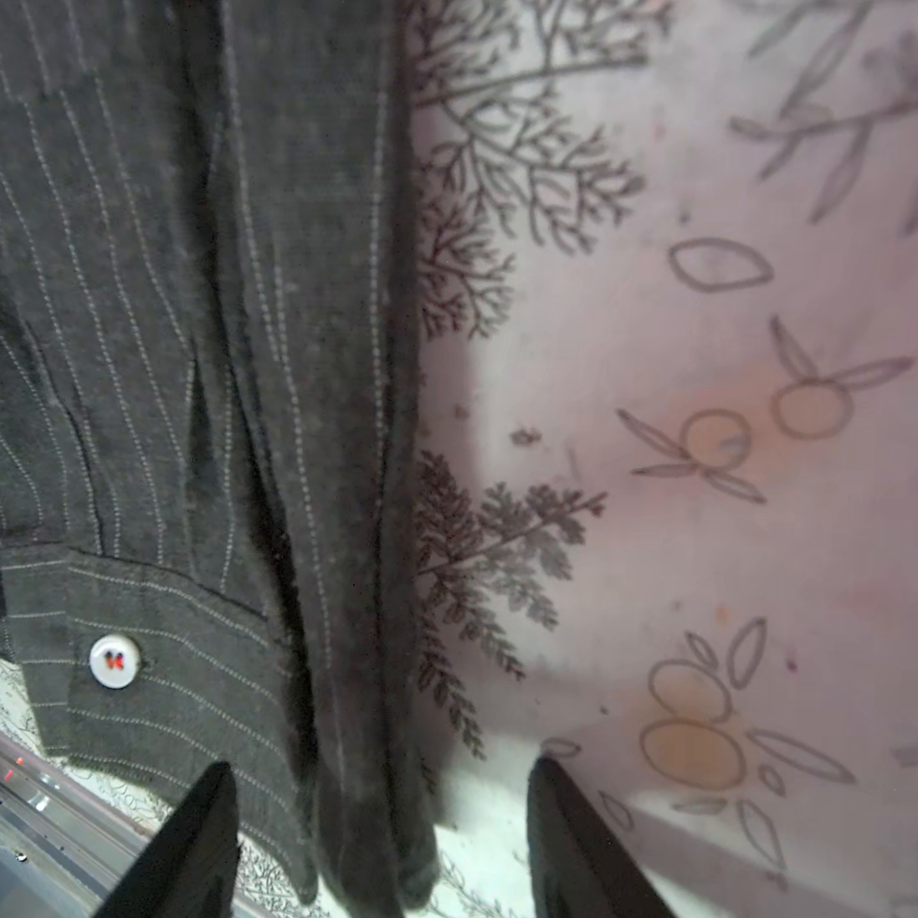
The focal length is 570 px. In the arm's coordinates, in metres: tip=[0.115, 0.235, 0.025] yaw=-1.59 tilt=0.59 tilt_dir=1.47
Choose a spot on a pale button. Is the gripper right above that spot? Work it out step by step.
Pale button: at (113, 662)
Spot straight below the gripper: (394, 771)
Offset right in the picture ≈ -0.075 m
Offset up in the picture ≈ -0.008 m, after correcting for the viewing angle (in raw pixels, the point is above the landing spot)
Picture right, in the arm's axes = (cos(yaw), sin(yaw)) = (cos(-1.59), sin(-1.59)) = (-0.019, -1.000)
Picture up, in the arm's axes = (-sin(yaw), cos(yaw)) = (1.000, -0.019)
Move = offset right × picture right + offset up × picture up = -0.075 × (-0.019, -1.000) + (-0.008) × (1.000, -0.019) = (-0.007, 0.075) m
New position = tip + move = (0.115, 0.235) + (-0.007, 0.075) = (0.108, 0.310) m
Distance to move = √((-0.007)² + 0.075²) = 0.075 m
Lined up (within 0.02 m)? 0.075 ≥ 0.02, so no
